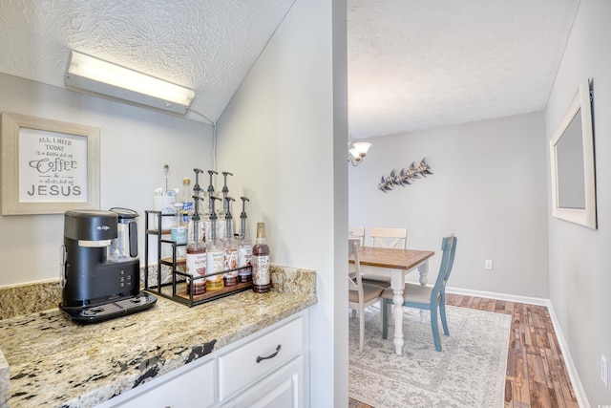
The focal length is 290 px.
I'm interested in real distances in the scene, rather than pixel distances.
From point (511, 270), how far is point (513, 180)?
1.13 m

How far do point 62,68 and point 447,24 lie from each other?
205cm

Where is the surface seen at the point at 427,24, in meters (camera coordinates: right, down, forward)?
(0.77, -1.14, 1.85)

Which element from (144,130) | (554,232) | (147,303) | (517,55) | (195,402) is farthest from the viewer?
(554,232)

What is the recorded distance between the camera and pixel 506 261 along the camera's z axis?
3.66m

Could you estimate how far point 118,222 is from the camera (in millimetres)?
1085

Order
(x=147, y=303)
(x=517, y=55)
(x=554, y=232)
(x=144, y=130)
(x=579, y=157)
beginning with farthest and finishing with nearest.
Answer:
(x=554, y=232), (x=517, y=55), (x=579, y=157), (x=144, y=130), (x=147, y=303)

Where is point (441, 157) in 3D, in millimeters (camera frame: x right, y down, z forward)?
(1914, -658, 4098)

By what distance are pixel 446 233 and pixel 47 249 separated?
417 cm

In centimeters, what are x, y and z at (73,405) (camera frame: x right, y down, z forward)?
(-45, 39, 56)

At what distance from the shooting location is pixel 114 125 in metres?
1.23

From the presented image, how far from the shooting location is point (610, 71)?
1.20 meters

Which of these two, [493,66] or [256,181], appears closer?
[256,181]

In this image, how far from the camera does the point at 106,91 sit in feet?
3.89

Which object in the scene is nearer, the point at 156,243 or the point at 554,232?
the point at 156,243

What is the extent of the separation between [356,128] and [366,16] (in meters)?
2.50

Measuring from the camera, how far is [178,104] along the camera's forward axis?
1.40 meters

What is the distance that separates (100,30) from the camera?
1.05 metres

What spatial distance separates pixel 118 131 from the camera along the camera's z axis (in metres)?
1.25

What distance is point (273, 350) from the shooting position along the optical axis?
1.01 meters

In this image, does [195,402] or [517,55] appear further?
[517,55]

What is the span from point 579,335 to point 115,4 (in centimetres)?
296

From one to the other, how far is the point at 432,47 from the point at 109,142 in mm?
2144
